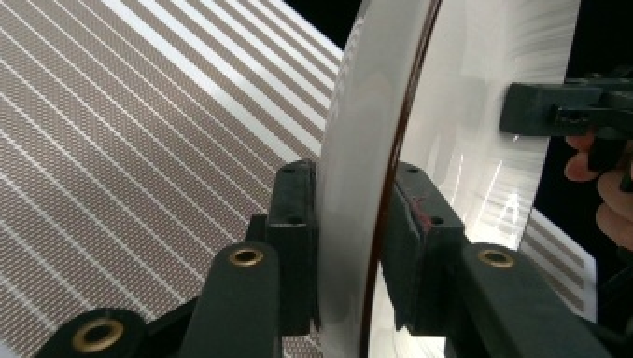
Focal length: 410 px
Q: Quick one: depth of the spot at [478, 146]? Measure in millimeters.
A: 211 millimeters.
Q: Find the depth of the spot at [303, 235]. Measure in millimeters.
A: 77 millimeters.
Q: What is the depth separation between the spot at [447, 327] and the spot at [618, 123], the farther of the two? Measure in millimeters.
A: 107 millimeters.
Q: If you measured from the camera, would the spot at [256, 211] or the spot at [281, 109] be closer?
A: The spot at [256, 211].
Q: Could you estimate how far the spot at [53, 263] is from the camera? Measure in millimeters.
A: 153 millimeters.
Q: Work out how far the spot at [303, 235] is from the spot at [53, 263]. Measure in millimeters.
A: 127 millimeters.
